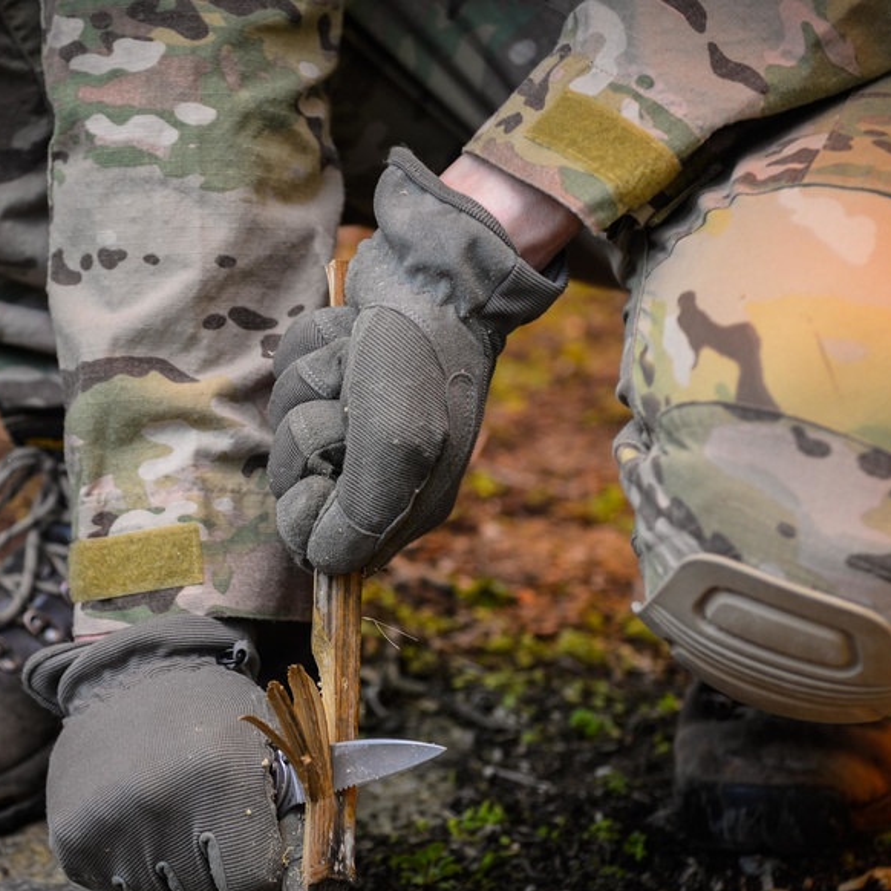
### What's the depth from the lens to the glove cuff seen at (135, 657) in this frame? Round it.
0.80 metres

